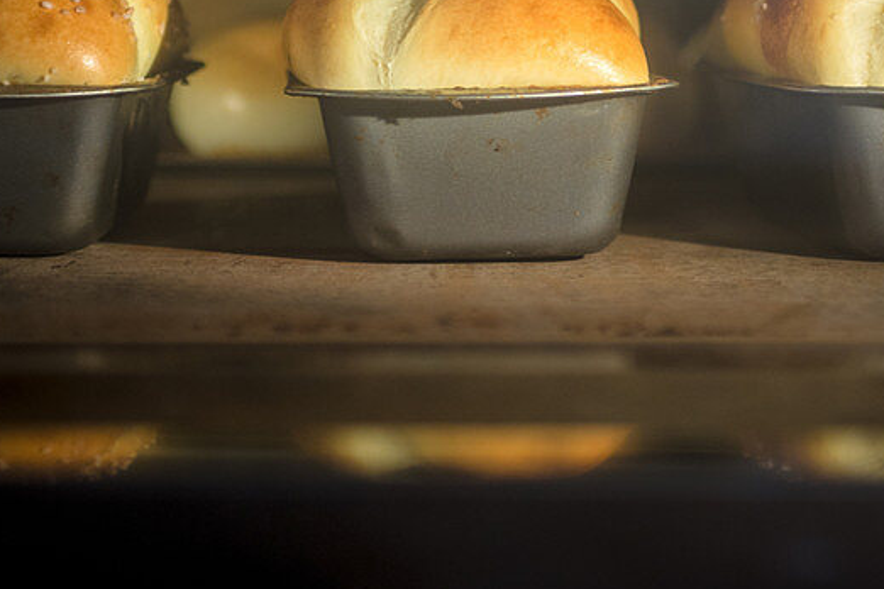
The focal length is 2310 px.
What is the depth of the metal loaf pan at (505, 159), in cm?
64.8
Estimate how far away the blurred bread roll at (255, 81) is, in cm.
81.3
